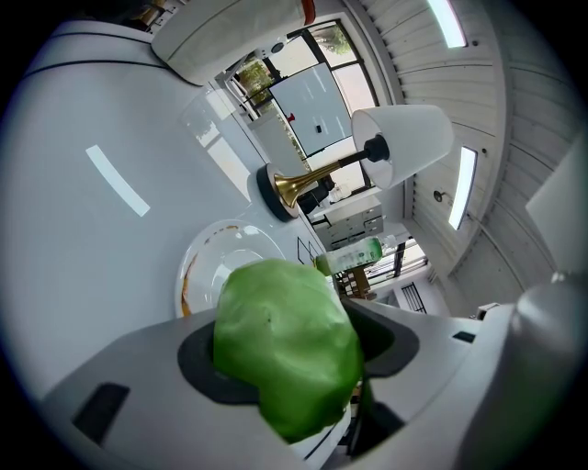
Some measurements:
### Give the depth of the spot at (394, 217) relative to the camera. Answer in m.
Approx. 3.355 meters

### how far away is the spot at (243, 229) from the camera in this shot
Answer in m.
Approx. 0.145 meters

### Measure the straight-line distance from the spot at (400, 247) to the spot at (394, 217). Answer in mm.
Approx. 1959 millimeters

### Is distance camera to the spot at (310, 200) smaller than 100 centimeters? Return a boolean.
False

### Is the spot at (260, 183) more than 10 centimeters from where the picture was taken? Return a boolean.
True

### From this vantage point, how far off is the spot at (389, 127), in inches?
Approx. 5.7 inches

